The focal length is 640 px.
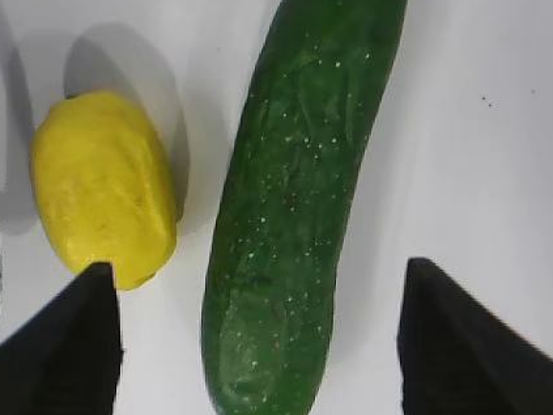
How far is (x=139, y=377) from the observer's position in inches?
11.00

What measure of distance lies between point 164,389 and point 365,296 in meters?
0.097

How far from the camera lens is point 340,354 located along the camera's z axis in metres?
0.257

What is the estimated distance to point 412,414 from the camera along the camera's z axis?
4.46 inches

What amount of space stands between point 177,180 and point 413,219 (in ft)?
0.304

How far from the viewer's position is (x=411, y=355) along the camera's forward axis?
0.112 meters

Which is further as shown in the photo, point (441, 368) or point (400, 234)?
point (400, 234)

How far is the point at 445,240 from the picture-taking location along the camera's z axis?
0.237m

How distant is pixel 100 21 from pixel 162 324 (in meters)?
0.125

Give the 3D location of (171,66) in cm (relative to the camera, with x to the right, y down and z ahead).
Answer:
(-4.0, -5.4, 24.3)

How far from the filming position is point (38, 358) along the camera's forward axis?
0.085m

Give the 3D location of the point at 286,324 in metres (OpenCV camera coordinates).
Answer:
(0.003, 0.038, 0.215)

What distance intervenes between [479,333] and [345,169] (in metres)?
0.111

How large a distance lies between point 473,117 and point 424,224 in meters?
0.042

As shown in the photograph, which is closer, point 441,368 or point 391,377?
point 441,368

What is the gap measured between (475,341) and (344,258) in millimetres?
157

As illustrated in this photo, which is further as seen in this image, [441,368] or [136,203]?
[136,203]

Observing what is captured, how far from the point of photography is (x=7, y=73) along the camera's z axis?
0.259m

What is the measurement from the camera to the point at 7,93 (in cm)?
26.2

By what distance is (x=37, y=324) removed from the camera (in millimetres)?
94

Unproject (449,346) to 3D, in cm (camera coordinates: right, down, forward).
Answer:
(2.4, 2.0, 9.3)
